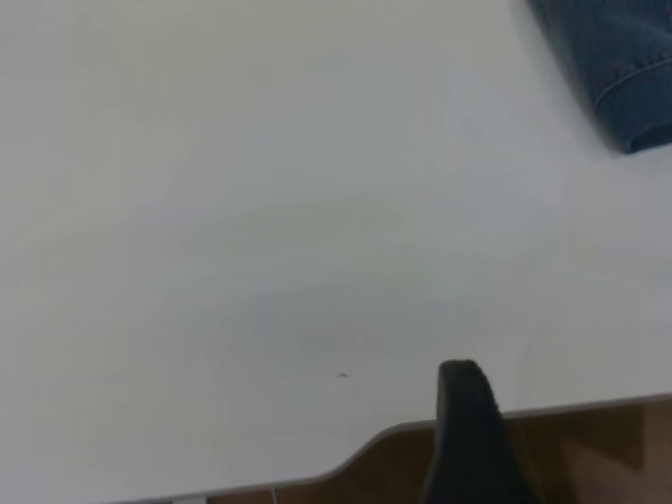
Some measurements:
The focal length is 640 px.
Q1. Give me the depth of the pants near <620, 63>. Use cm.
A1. 47.1 cm

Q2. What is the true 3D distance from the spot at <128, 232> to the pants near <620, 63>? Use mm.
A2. 376 mm

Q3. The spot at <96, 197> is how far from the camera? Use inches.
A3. 18.9 in

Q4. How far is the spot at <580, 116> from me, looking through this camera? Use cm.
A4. 49.8 cm

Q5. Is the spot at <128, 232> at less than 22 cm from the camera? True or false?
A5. false

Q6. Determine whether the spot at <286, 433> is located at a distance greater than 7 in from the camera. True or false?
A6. true

